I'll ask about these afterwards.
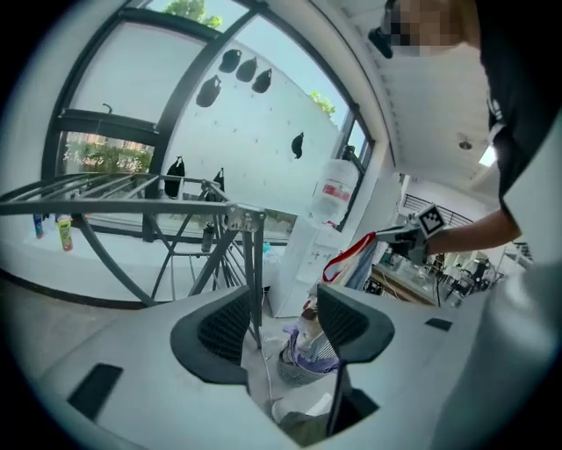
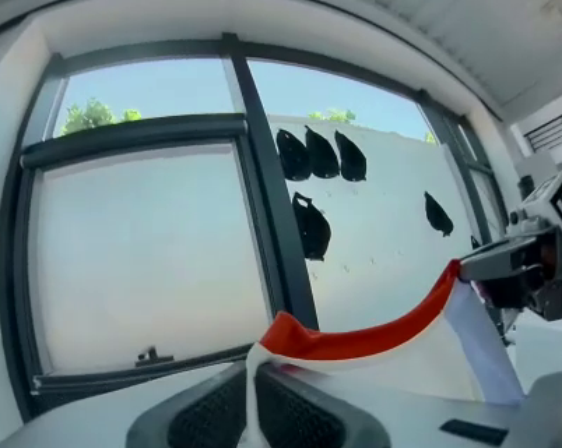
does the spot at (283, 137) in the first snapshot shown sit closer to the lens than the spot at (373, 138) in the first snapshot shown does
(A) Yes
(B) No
(A)
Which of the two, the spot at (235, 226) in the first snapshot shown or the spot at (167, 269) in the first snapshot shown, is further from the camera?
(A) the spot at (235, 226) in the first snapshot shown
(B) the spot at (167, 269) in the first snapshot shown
(B)
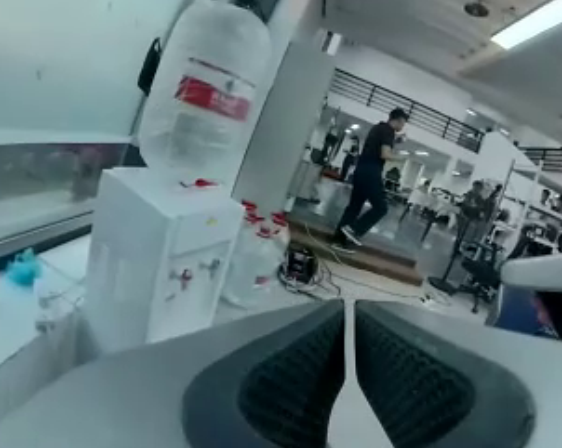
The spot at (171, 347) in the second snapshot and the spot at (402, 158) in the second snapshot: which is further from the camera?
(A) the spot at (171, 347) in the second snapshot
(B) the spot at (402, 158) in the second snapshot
(B)
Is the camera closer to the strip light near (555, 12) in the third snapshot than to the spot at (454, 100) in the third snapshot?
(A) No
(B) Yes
(B)
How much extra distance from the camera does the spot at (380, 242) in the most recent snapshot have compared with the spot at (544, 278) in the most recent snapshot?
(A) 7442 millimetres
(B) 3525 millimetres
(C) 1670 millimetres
(B)
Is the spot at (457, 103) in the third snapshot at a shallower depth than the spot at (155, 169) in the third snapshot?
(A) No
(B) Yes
(A)
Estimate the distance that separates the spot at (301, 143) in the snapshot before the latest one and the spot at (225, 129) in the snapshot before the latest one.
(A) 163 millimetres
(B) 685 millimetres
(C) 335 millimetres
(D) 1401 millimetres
(C)
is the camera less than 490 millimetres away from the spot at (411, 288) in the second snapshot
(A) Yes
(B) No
(B)
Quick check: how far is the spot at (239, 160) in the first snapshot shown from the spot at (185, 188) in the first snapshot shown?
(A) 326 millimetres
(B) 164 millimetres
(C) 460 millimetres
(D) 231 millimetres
(C)
